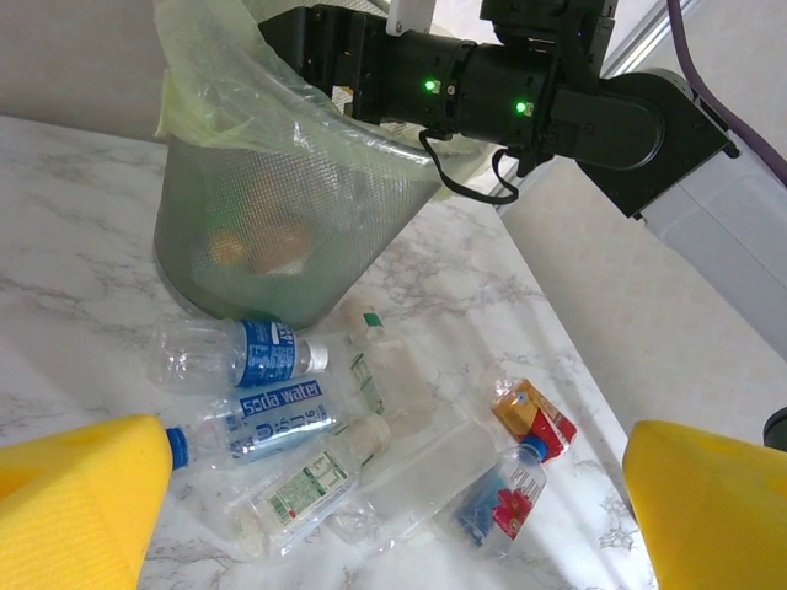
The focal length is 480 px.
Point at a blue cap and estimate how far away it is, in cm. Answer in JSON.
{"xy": [181, 451], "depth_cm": 36.8}
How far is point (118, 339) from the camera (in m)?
0.432
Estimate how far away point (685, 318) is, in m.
0.741
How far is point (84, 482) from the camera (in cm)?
7.2
